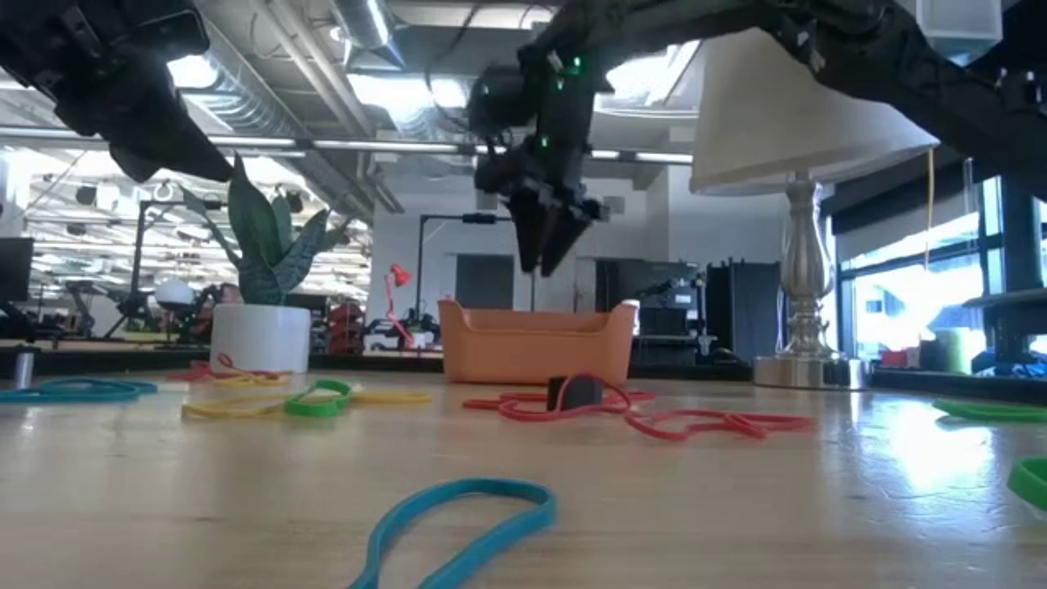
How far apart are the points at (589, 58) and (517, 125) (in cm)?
10.0
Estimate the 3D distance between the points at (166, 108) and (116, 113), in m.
0.026
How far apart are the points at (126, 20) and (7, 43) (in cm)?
9.1
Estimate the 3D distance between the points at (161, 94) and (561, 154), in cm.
33.5
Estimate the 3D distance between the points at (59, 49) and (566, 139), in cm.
38.3
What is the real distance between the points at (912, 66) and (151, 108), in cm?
56.0
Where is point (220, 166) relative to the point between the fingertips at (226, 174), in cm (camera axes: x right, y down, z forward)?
-0.1, -0.4, -0.6
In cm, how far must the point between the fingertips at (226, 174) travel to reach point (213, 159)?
1.2
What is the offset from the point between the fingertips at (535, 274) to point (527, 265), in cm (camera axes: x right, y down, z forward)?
-0.9, -0.8, -2.1
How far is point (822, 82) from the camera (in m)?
0.497
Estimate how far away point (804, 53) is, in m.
0.515
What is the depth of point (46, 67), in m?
0.278
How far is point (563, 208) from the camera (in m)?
0.586
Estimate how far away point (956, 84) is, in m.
0.417
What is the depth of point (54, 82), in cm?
31.6
